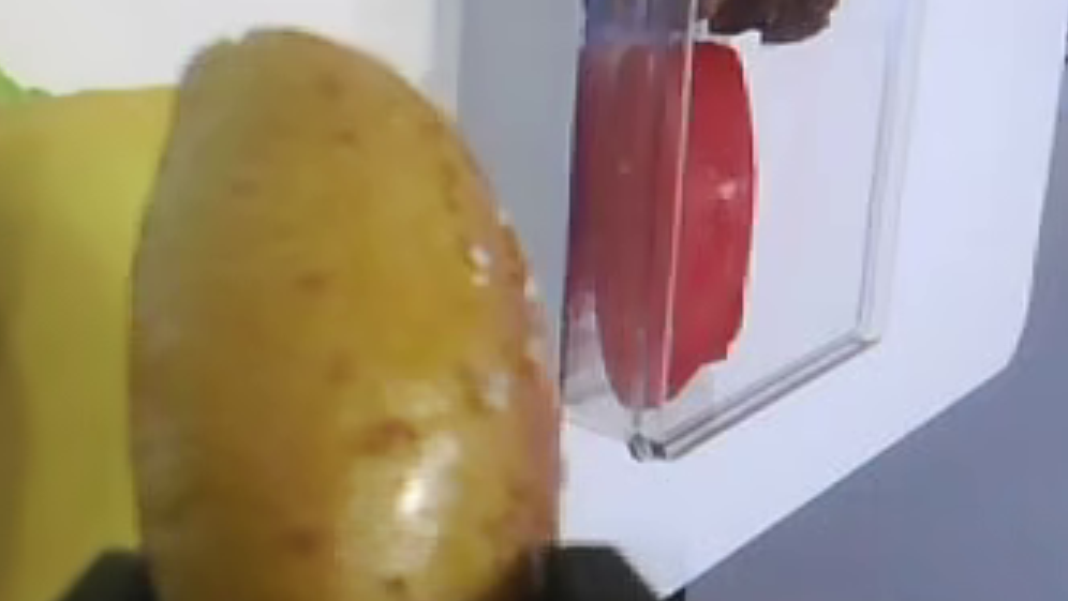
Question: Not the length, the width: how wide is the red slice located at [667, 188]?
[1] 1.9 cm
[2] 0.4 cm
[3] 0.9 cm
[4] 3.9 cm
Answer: [4] 3.9 cm

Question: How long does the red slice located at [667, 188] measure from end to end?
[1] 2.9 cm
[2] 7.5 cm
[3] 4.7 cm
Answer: [2] 7.5 cm

